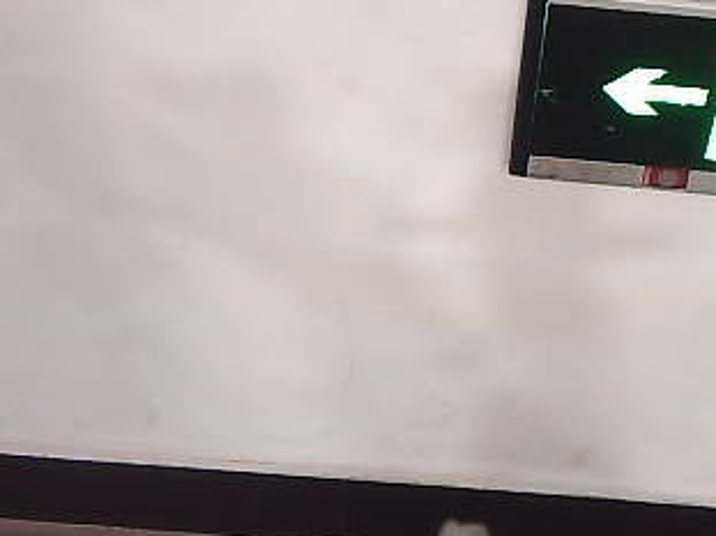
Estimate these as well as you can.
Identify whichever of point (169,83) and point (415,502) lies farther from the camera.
Point (415,502) sits farther back.
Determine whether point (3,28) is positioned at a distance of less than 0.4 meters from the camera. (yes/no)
no
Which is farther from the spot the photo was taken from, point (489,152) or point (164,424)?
The farther one is point (164,424).
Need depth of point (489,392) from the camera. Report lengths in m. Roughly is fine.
0.92 meters, roughly.
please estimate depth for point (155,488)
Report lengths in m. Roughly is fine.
1.05 meters or so.
